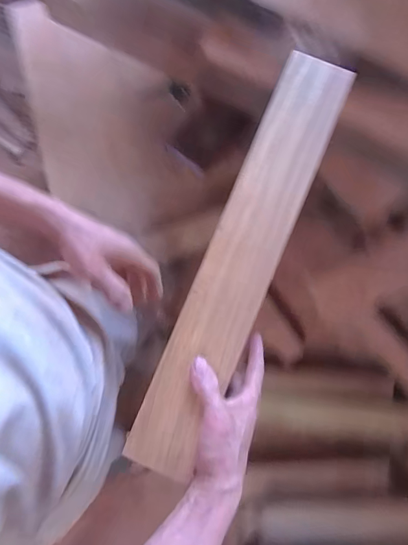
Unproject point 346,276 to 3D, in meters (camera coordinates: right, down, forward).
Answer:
(0.426, 0.013, 1.125)

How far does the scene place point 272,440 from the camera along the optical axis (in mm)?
1105

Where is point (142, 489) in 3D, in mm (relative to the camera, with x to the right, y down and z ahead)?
(-181, 635, 1101)

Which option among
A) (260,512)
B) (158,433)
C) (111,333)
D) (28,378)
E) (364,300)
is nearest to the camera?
(28,378)

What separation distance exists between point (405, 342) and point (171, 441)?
0.92 metres

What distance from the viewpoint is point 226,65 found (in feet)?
1.79

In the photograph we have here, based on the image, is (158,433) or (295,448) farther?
(295,448)

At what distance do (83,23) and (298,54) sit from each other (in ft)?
1.42

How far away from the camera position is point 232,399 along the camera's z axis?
409mm

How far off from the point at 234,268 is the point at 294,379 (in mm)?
846

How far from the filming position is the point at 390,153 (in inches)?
22.00

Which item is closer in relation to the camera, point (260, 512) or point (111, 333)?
point (111, 333)

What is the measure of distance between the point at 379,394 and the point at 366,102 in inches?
33.71

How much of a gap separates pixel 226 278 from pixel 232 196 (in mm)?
92

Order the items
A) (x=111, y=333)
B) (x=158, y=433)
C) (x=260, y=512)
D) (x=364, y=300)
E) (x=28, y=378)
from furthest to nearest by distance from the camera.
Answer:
(x=364, y=300) → (x=260, y=512) → (x=111, y=333) → (x=158, y=433) → (x=28, y=378)

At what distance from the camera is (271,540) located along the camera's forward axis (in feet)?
3.11

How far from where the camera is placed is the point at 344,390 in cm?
110.6

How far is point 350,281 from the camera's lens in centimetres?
112.2

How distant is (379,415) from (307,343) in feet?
0.91

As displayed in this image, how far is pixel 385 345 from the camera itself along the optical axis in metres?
1.11

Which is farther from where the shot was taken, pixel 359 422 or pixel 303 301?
pixel 303 301

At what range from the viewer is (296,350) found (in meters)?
1.19

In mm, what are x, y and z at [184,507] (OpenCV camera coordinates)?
(-19, 227, 364)
